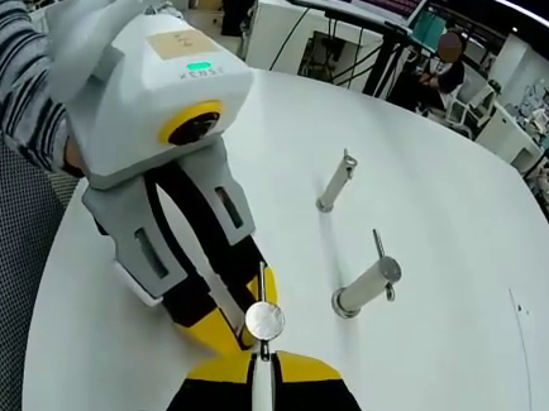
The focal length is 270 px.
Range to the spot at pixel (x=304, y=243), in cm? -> It's roughly 23.3 cm from the lens.
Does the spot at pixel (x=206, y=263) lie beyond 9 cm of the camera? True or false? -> True.
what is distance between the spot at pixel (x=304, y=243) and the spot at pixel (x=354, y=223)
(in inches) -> Just about 2.6 in.
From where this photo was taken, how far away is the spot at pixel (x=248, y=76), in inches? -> Close to 3.7 in.
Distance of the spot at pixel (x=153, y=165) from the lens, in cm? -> Somewhere near 11.9 cm.
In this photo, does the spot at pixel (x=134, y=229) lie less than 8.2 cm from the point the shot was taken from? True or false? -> False.
